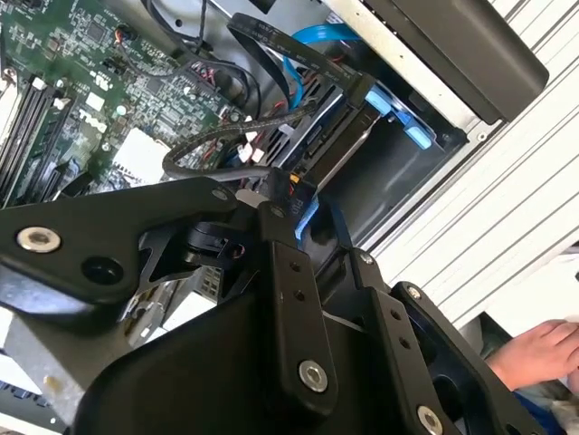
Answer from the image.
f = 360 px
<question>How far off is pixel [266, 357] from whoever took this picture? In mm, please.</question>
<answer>71 mm</answer>
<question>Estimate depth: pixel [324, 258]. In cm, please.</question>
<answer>13.3 cm</answer>
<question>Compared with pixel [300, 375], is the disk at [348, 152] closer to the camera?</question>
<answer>No</answer>
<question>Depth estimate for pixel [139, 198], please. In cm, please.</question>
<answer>9.2 cm</answer>
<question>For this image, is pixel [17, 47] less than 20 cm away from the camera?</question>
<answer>No</answer>
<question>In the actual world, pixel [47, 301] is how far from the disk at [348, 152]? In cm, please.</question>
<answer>17.9 cm</answer>
